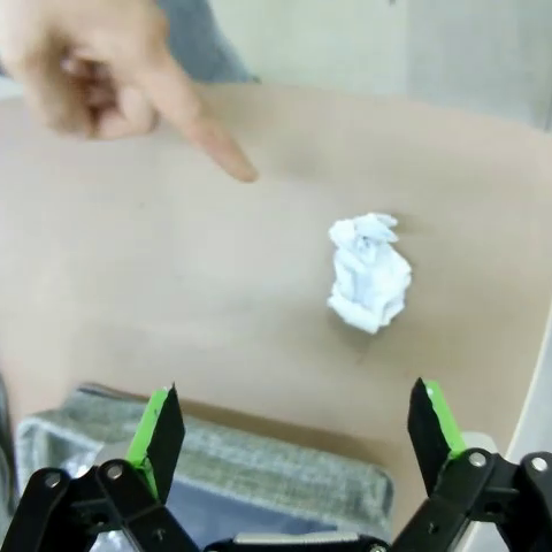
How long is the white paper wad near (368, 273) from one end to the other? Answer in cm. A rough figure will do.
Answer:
8 cm, roughly.
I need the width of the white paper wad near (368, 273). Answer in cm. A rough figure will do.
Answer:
Close to 5 cm.
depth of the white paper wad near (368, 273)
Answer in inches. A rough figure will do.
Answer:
10 in.
